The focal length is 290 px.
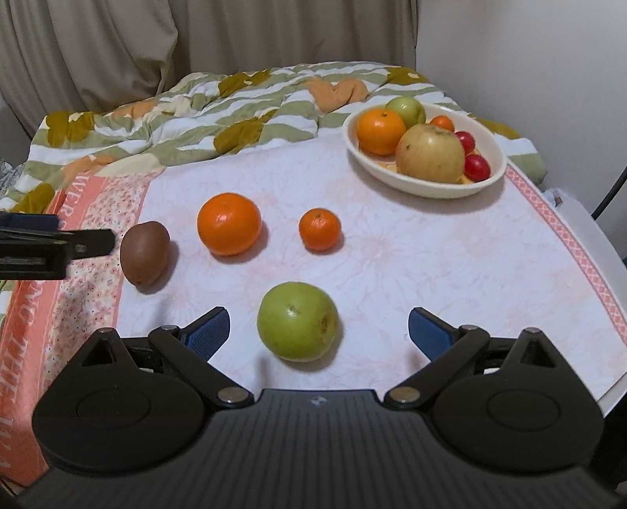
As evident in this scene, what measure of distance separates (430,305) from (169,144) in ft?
2.669

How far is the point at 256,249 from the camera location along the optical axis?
0.855 feet

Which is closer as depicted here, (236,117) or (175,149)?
(175,149)

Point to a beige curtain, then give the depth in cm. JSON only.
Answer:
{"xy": [196, 39], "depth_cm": 102.6}

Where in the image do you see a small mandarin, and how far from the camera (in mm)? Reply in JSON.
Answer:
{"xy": [319, 229], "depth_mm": 238}

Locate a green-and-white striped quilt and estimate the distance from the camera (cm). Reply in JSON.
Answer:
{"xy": [165, 118], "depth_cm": 80.7}

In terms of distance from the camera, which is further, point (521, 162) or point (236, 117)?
point (236, 117)

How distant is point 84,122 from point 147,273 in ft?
3.233

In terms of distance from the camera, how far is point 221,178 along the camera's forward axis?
334 mm

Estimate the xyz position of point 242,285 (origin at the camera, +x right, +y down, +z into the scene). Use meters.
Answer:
(-0.062, 0.038, 0.237)

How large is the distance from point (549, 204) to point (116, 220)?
1.720 ft

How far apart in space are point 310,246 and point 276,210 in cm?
6.7

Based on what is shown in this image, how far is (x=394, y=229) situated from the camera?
0.874ft

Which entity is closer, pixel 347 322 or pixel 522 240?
pixel 347 322

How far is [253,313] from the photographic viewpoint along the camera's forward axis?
220 mm

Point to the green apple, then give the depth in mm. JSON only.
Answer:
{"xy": [298, 321], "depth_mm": 166}

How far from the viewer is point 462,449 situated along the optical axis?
0.037 meters

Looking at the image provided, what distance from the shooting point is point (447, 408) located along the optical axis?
49 millimetres

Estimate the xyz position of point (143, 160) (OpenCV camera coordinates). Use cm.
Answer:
(-46.7, -21.6, 66.6)

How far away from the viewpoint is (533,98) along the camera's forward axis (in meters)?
0.628

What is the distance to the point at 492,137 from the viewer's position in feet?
1.018

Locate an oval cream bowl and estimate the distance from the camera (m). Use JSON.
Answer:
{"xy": [496, 172], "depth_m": 0.273}
